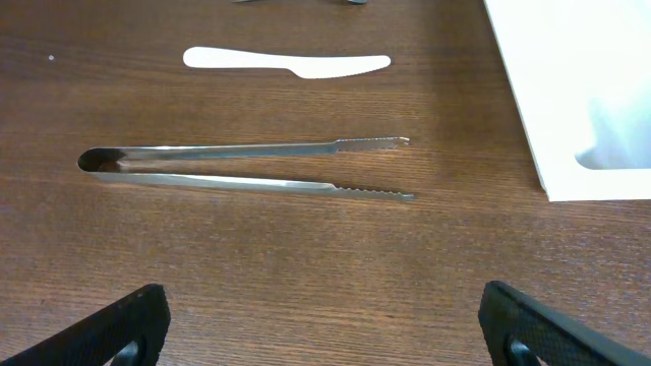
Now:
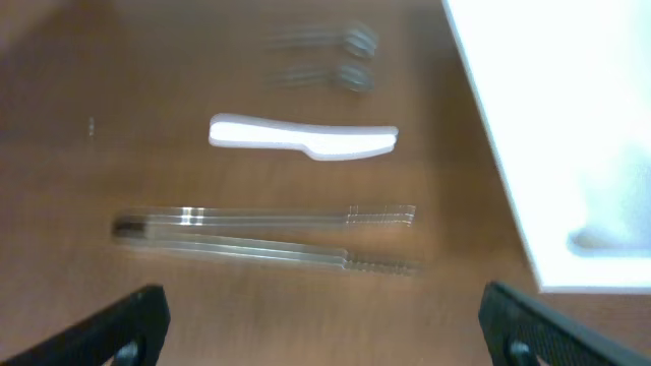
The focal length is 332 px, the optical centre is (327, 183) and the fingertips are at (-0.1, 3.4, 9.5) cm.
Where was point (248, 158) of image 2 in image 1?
[228, 78]
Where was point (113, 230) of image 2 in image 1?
[82, 164]
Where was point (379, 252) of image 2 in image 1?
[372, 181]
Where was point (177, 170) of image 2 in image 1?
[149, 97]
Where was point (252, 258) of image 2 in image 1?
[235, 188]
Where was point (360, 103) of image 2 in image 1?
[352, 17]
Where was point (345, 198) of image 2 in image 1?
[334, 122]
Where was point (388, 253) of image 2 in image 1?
[381, 181]
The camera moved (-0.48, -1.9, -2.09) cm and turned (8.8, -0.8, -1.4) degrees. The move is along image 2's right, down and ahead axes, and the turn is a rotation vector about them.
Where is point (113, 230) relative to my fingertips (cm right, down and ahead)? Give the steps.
Same point in image 1: (82, 164)
Lens distortion: small
Corrected for the turn = (82, 164) rotated by (-8.8, 0.8, 1.4) degrees = (89, 209)
Parallax in x = 89 − 113 = -24 px
Pixels from centre = 89 − 327 = -238 px
Depth = (focal length × move right − pixels from centre × move ahead) / parallax = (332 × (-0.48) − (-238) × (-2.09)) / (-24) = (-159.36 − 497.42) / (-24) = -656.78 / (-24) = 27.4 cm
Right of the camera ≈ -17.9 cm
Down from the camera ≈ 3.9 cm
From the fingertips = (right, down, depth) − fingertips = (-17.9, 3.9, 27.4) − (-0.1, 3.4, 9.5) = (-17.8, 0.5, 17.9) cm
Would the fingertips close on that exact spot? no
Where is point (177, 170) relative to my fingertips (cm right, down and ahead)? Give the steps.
Same point in image 1: (149, 97)
Lens distortion: small
Corrected for the turn = (149, 97) rotated by (-8.8, 0.8, 1.4) degrees = (161, 146)
Parallax in y = 146 − 170 = -24 px
Pixels from centre = 146 − 183 = -37 px
Depth = (focal length × move down − pixels from centre × move ahead) / parallax = (332 × (-1.9) − (-37) × (-2.09)) / (-24) = (-630.8 − 77.33) / (-24) = -708.13 / (-24) = 29.5 cm
Right of the camera = (x − centre x) × depth / focal length = (177 − 327) × 29.5 / 332 = -13.3 cm
Down from the camera = (y − centre y) × depth / focal length = (170 − 183) × 29.5 / 332 = -1.2 cm
From the fingertips = (right, down, depth) − fingertips = (-13.3, -1.2, 29.5) − (-0.1, 3.4, 9.5) = (-13.2, -4.6, 20.0) cm
Would the fingertips close on that exact spot? no
